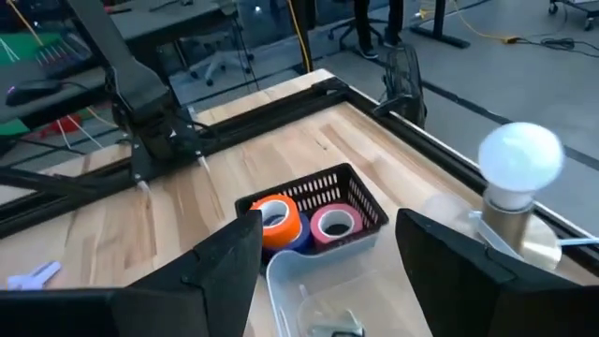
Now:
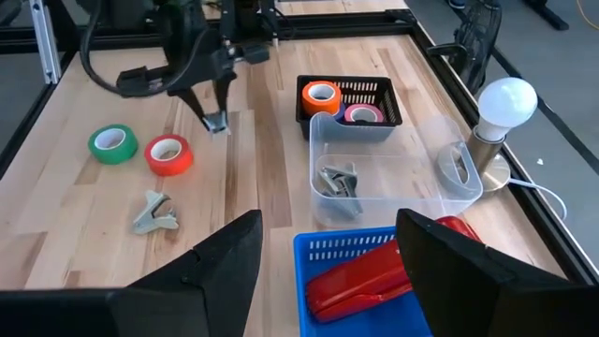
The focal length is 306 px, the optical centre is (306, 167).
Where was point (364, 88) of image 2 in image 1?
[322, 184]
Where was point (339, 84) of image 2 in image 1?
[290, 192]
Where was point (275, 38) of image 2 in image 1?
[201, 157]
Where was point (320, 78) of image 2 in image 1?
[264, 193]
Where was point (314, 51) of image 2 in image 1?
[250, 155]
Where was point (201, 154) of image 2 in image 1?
out of view
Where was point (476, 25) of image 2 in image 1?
[398, 67]
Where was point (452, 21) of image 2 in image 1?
[374, 70]
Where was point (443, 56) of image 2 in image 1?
[392, 112]
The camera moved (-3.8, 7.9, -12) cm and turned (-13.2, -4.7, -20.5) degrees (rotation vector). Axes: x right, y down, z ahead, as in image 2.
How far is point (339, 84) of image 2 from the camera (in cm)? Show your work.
Same point in image 1: (290, 192)
Lens distortion: small
Corrected for the turn = (290, 192) rotated by (13.2, 4.7, 20.5) degrees = (319, 120)
Shift in y = 120 − 84 = 36 px
Pixels from centre = 120 − 167 = -47 px
Depth = (focal length × move down − pixels from centre × move ahead) ÷ shift = (306 × 7.9 − (-47) × (-12)) ÷ 36 = (2417.4 − 564) ÷ 36 = 1853.4 ÷ 36 = 51.5 cm
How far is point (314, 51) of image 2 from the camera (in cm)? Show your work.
Same point in image 1: (250, 155)
Lens distortion: small
Corrected for the turn = (250, 155) rotated by (13.2, 4.7, 20.5) degrees = (294, 69)
Shift in x = 294 − 314 = -20 px
Pixels from centre = 294 − 306 = -12 px
Depth = (focal length × move right − pixels from centre × move ahead) ÷ shift = (306 × (-3.8) − (-12) × (-12)) ÷ (-20) = (-1162.8 − 144) ÷ (-20) = -1306.8 ÷ (-20) = 65.3 cm
